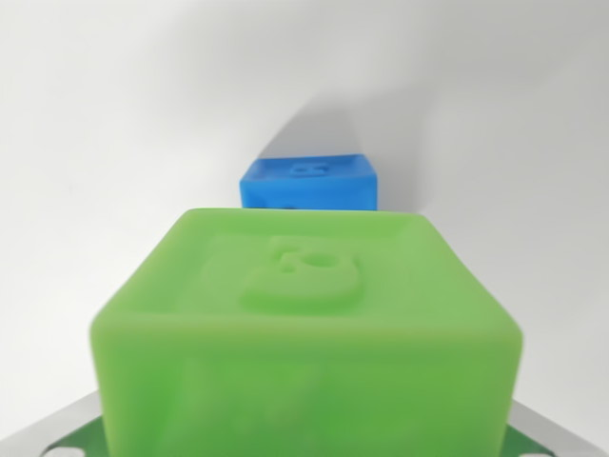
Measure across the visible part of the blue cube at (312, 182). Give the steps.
Actual size ~ 5.2 cm
Endpoints: (240, 182), (376, 182)
Size in the image = 376 - 240 = 136 px
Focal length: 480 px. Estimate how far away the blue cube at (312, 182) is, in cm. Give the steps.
Depth = focal length * actual size / size in the image = 480 * 5.2 / 136 = 18.4 cm
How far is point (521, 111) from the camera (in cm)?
22.6
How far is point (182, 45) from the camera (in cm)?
21.8
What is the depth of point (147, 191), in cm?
23.7
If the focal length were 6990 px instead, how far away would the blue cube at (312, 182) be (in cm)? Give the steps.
Depth = focal length * actual size / size in the image = 6990 * 5.2 / 136 = 267.3 cm
